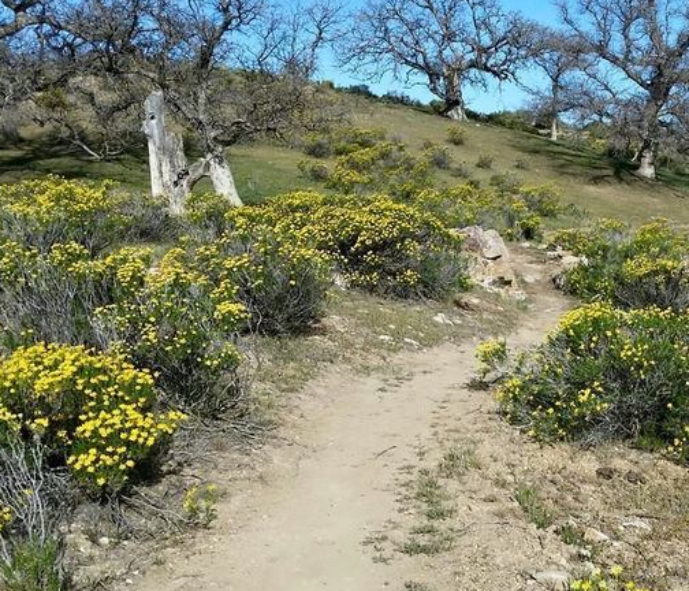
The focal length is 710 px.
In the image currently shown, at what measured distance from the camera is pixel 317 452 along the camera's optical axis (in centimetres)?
626

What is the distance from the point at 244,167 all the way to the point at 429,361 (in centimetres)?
1703

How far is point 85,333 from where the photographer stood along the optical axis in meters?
6.33

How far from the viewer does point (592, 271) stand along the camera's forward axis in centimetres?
1393

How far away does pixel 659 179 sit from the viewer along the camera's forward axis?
115 feet

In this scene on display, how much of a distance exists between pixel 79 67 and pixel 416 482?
18.0 meters

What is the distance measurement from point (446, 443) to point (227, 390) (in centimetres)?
204

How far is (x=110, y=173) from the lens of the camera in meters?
21.8

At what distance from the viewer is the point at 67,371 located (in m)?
4.67

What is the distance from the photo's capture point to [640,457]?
5.98 metres

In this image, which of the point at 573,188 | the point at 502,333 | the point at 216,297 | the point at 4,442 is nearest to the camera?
the point at 4,442

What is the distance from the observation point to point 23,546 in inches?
155

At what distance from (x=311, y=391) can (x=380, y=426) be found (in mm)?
1022

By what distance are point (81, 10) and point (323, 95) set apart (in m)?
18.9

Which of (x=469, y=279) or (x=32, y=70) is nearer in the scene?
(x=469, y=279)

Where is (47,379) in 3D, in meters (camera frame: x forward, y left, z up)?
(4.58, 1.89, -0.53)

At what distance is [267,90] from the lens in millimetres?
19153

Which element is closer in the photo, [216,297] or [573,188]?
[216,297]

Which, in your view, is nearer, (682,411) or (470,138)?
(682,411)

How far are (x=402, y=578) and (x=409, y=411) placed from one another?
126 inches

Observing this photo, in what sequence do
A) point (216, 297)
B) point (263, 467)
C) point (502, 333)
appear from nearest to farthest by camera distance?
1. point (263, 467)
2. point (216, 297)
3. point (502, 333)

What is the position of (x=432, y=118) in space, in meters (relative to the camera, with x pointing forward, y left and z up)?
(40.98, -5.10, 10.23)

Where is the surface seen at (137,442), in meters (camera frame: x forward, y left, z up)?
(4.83, 1.39, -0.99)
